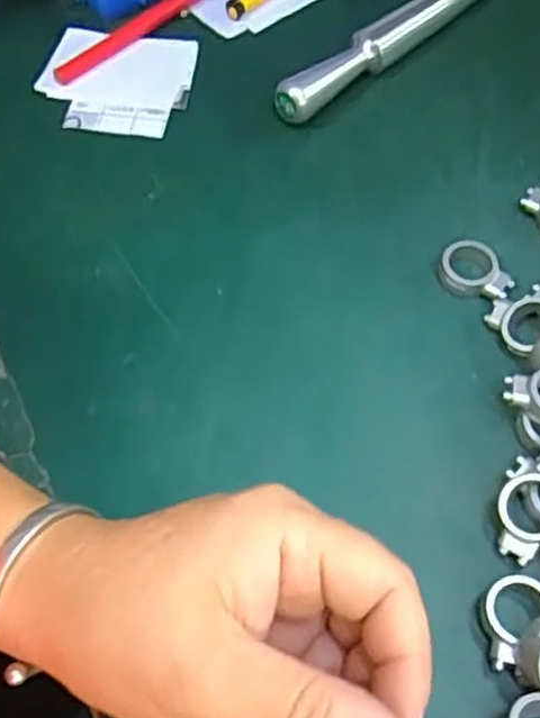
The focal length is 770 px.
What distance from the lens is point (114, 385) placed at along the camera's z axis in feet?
1.09

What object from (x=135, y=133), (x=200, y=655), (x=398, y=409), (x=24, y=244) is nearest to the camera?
(x=200, y=655)

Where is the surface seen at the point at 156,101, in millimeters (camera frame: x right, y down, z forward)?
(-61, -138, 420)

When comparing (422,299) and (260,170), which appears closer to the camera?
(422,299)

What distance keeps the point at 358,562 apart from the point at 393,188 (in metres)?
0.24

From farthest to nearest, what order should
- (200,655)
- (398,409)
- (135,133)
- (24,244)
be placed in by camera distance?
(135,133) > (24,244) > (398,409) > (200,655)

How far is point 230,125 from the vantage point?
0.42m

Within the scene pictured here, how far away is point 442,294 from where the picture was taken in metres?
0.35

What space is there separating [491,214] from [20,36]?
0.29m

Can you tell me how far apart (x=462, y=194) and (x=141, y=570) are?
0.26 metres

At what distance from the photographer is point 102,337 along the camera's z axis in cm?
34.6

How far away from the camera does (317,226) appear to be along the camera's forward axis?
379mm

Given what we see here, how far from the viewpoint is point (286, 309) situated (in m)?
0.35

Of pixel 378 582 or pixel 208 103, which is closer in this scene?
pixel 378 582

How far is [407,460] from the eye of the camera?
0.32m

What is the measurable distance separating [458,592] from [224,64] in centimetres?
31.5

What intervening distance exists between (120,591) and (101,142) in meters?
0.28

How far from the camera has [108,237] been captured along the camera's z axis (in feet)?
1.22

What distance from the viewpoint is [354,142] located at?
1.335ft

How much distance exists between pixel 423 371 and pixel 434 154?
0.402 feet

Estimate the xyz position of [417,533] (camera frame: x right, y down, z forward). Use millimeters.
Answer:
(58, 68, 300)

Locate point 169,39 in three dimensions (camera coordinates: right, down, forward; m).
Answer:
(-0.057, -0.182, 0.447)
